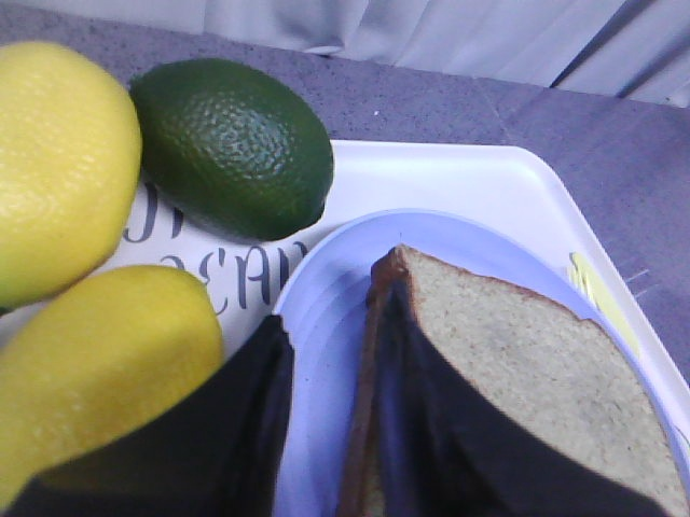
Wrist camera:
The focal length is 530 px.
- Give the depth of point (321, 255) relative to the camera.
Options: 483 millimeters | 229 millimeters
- 229 millimeters
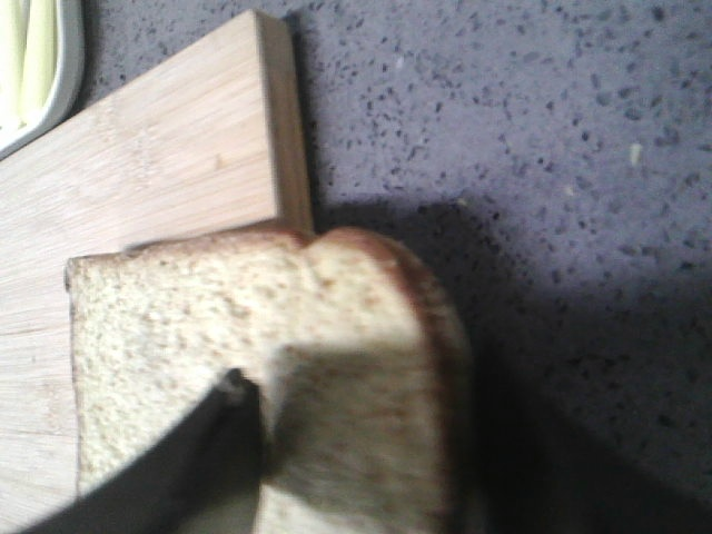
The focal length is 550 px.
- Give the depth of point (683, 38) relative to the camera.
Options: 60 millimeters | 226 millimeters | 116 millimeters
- 116 millimeters
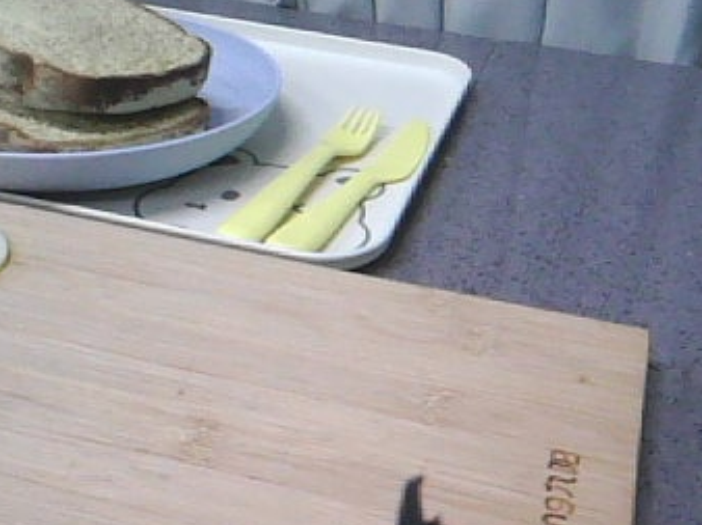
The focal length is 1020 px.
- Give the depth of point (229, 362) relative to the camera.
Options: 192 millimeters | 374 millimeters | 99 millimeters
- 374 millimeters
